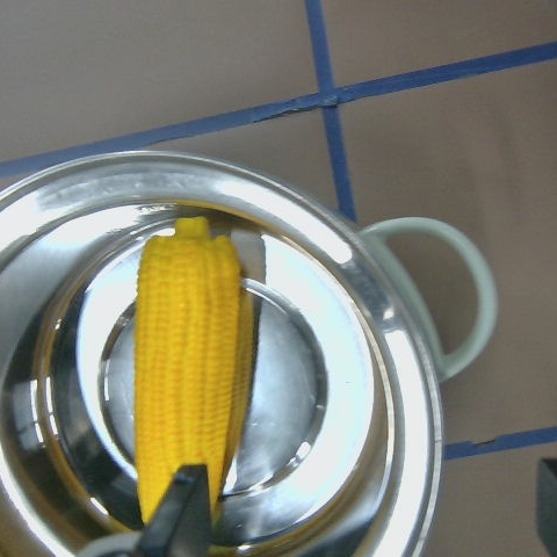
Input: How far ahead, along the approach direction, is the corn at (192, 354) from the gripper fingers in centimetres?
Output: 10.0
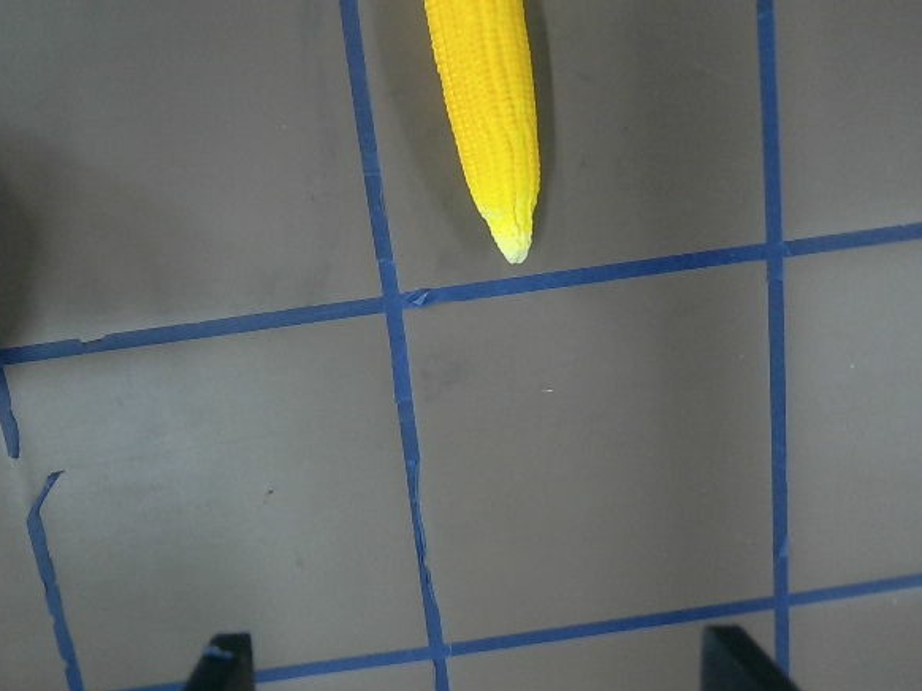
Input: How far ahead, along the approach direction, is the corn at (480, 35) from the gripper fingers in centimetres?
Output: 23.9
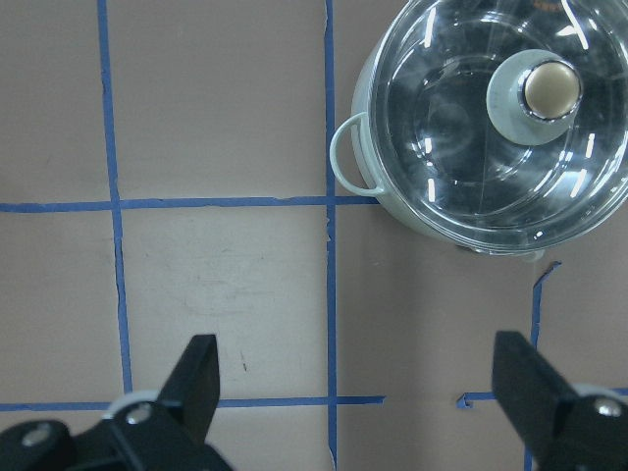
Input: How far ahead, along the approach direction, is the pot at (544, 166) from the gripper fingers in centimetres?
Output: 30.8
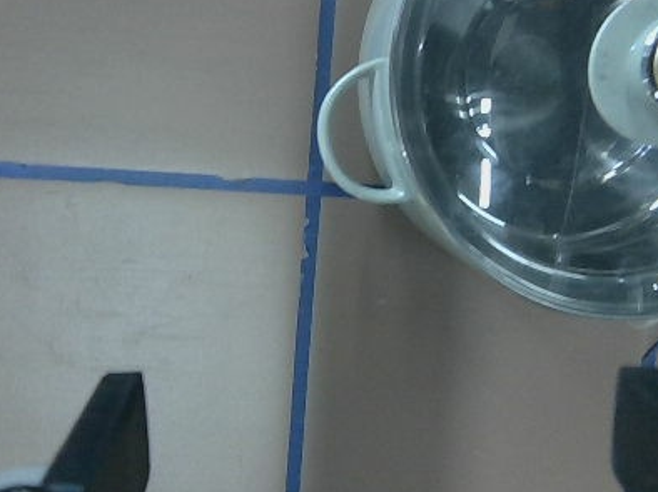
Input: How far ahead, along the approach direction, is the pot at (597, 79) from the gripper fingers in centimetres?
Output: 20.4
